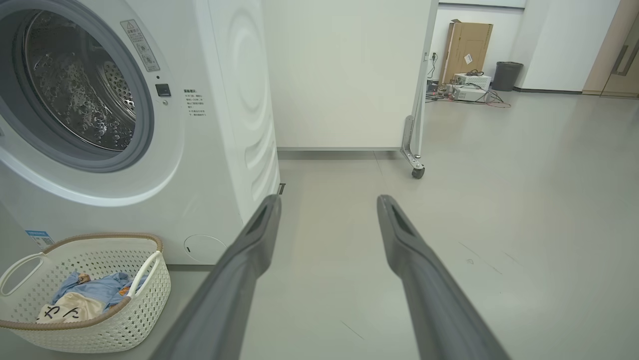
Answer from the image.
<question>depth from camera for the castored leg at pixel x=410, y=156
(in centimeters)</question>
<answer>113.9 centimetres</answer>
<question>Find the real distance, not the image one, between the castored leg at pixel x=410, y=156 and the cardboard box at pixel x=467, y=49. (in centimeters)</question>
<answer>240.3 centimetres</answer>
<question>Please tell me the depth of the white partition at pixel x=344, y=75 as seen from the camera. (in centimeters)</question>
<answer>99.8 centimetres</answer>
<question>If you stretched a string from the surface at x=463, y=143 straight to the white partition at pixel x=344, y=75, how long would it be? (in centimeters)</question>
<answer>86.6 centimetres</answer>
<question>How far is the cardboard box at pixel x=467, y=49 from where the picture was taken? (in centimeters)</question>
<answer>263.3 centimetres</answer>
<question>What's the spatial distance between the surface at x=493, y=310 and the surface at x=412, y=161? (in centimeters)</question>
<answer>69.5 centimetres</answer>
